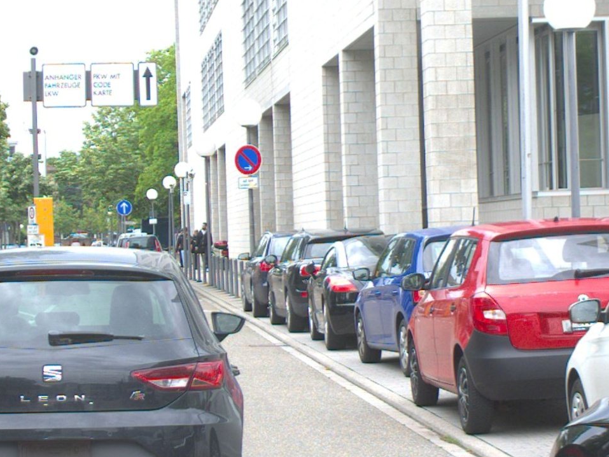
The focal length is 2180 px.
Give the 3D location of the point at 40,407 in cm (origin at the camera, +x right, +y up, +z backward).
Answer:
(-112, -75, -920)

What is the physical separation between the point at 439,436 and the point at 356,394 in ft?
12.5

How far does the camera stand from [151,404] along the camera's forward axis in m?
9.22

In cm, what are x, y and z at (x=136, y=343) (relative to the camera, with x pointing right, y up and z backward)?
(-72, -49, -931)

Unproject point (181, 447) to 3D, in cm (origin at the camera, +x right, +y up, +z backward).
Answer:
(-52, -93, -926)

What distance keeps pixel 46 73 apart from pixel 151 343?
42862 mm

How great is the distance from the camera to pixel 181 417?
930cm

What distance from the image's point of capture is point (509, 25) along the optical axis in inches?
1513

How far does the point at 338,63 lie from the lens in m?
46.5

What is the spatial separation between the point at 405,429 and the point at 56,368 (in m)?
7.41

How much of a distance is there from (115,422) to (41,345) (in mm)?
452

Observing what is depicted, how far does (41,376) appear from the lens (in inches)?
361

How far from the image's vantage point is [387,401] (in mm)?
18874

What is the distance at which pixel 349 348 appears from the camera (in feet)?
85.4

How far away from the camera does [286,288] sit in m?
34.4

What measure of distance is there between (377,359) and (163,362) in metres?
14.7

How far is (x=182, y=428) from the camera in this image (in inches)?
365

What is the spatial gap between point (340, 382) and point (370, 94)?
21.5 meters
